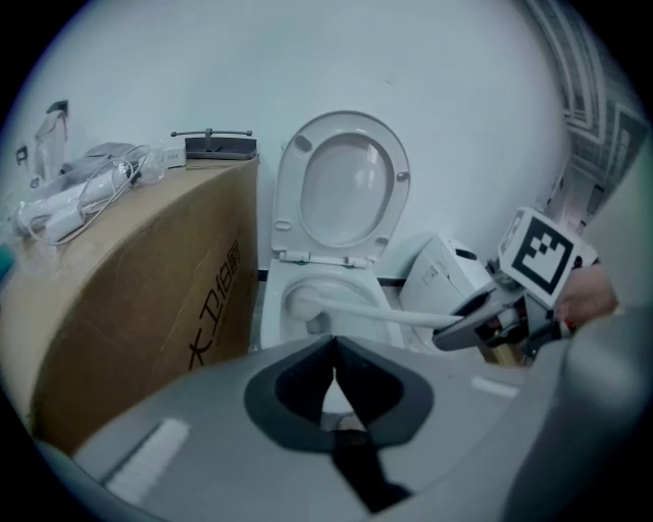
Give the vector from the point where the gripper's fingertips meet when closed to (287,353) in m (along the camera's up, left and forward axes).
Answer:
(0.001, 0.033, -0.032)

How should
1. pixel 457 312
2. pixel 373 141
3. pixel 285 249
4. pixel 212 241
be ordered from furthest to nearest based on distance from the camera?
pixel 285 249
pixel 373 141
pixel 212 241
pixel 457 312

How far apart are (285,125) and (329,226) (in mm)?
400

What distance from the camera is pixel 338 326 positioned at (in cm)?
53.7

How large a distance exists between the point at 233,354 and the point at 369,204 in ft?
1.927

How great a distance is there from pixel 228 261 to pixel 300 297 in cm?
21.7

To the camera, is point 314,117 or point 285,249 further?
point 285,249

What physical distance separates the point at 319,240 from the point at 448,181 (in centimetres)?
76.3

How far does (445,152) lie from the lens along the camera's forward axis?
21.34 inches

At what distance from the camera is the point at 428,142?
1.676ft

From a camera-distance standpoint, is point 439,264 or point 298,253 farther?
point 439,264

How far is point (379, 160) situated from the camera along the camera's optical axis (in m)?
0.347

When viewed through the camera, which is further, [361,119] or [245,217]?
[245,217]

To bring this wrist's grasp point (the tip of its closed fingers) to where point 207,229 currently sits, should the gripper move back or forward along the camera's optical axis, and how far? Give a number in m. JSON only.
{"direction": "forward", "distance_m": 0.119}

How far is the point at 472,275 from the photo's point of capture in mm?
609

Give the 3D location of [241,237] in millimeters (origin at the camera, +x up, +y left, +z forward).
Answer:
(74, 280, 434)

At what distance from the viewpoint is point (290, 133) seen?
438mm

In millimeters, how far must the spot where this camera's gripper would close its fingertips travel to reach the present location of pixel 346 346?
19

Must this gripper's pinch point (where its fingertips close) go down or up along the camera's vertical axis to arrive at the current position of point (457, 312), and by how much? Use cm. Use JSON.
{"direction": "down", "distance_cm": 2.1}

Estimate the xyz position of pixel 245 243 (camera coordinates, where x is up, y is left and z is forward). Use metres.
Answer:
(0.061, 0.296, 0.487)

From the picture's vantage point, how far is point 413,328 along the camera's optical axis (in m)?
0.867

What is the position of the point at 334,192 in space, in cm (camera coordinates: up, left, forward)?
(18.0, -0.7, 38.0)

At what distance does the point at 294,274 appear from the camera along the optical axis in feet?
1.471

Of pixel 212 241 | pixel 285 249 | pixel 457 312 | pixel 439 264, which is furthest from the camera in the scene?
pixel 439 264

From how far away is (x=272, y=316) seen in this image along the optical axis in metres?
0.330

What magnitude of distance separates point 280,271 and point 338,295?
0.224 m

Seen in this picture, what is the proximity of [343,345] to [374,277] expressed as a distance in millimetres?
462
